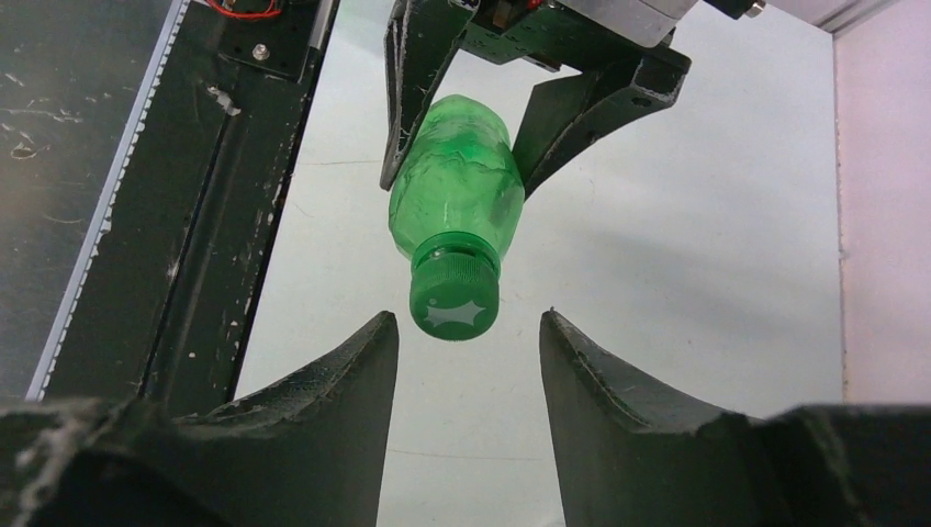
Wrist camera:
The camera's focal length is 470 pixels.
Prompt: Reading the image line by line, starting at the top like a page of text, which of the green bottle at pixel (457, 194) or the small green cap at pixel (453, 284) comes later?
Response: the small green cap

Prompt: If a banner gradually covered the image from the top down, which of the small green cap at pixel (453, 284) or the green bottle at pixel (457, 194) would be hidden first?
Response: the green bottle

